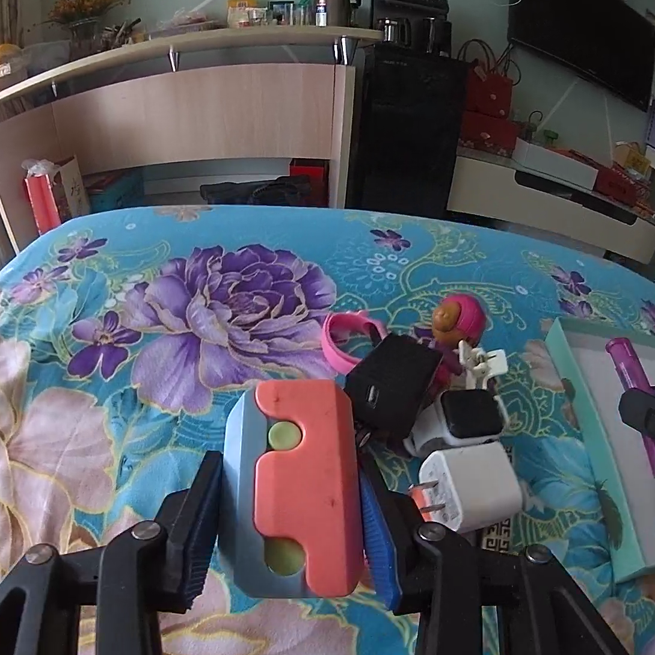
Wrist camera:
Q: How wide is the orange-and-blue holder where the fingers would close on it, in centimetres?
A: 3.9cm
